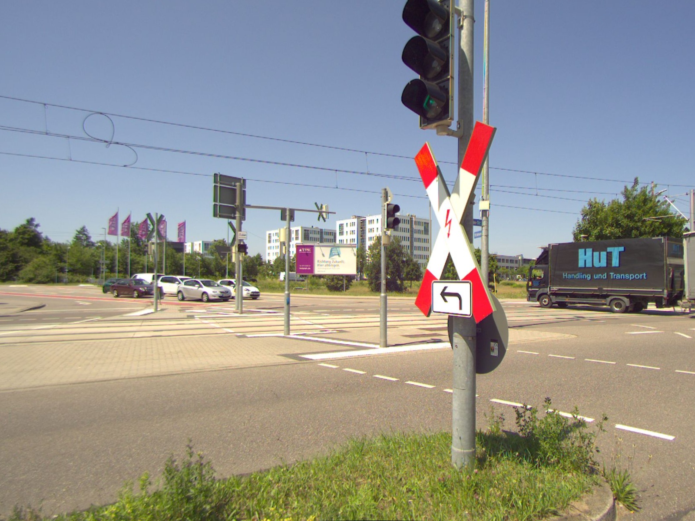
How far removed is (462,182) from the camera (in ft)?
9.33

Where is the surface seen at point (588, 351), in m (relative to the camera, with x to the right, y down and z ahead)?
(4.85, 1.77, 8.27)

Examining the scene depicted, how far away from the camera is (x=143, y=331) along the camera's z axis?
12.9 meters

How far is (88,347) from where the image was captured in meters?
9.60

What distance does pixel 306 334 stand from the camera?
11.7m

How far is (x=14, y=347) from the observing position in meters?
9.99

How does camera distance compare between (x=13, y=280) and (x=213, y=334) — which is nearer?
(x=213, y=334)

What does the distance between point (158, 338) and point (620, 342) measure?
11.0 m

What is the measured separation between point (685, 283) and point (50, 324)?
27.3 m

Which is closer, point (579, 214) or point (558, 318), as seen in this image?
point (558, 318)

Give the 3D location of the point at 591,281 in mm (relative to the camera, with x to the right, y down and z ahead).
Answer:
(13381, 1083, 22575)

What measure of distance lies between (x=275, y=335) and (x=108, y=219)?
2705 inches

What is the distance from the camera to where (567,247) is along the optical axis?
78.1ft

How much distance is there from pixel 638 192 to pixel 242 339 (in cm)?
4052

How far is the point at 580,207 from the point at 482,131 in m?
41.3

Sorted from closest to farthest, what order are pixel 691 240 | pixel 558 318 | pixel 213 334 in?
pixel 213 334 < pixel 558 318 < pixel 691 240

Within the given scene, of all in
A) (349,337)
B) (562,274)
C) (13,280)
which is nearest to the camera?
(349,337)

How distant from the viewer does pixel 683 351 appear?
26.9ft

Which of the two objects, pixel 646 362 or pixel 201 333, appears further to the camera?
pixel 201 333

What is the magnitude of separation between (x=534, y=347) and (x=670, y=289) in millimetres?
15625

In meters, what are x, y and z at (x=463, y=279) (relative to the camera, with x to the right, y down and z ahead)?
(0.77, 0.12, 2.79)

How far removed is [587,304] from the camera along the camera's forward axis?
2521cm

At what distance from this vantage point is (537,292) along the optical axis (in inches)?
1011
